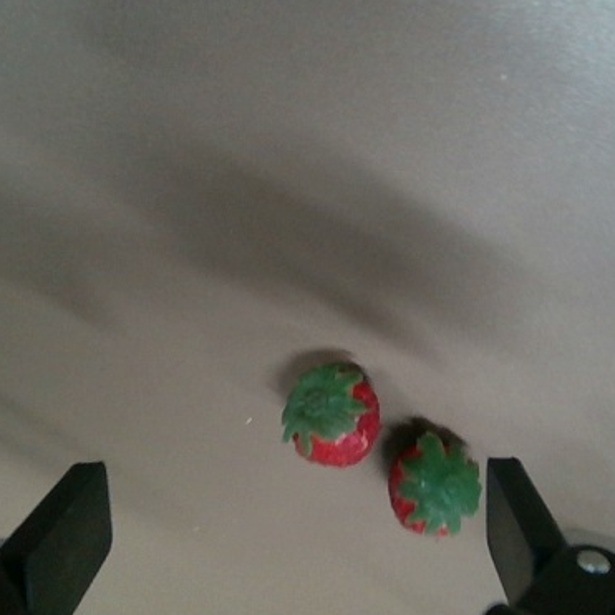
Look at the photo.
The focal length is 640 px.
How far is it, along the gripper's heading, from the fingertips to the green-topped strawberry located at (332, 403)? 0.041 metres
